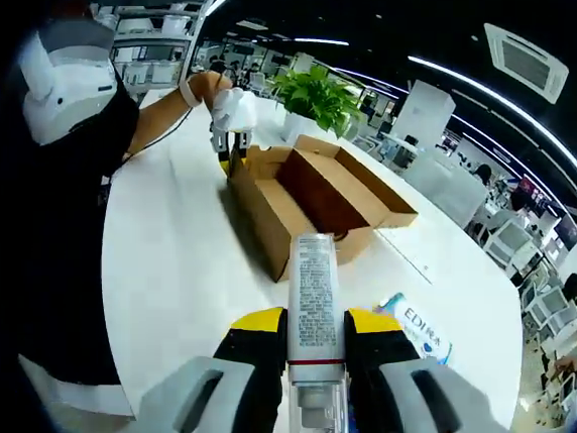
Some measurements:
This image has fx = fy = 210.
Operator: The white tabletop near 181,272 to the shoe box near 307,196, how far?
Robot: Straight line: 30.8 cm.
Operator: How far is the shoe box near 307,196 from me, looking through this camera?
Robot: Roughly 47.1 cm.
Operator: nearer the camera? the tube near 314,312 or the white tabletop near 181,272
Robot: It's the tube.
